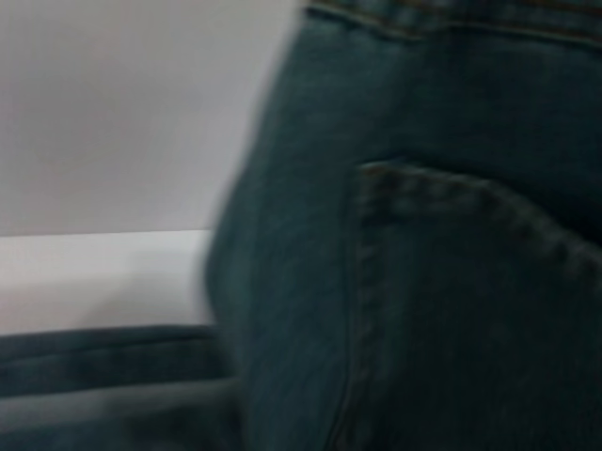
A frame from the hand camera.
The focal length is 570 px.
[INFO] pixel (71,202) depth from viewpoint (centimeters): 34.5
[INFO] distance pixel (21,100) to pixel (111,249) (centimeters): 11.5
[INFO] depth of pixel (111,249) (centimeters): 37.1
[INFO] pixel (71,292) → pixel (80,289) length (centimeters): 0.6
